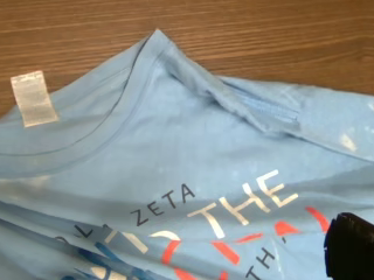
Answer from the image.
A ruler laid along the small white rectangular label near [34, 99] would read about 5 centimeters.
In this image, the depth of the small white rectangular label near [34, 99] is roughly 32 centimeters.
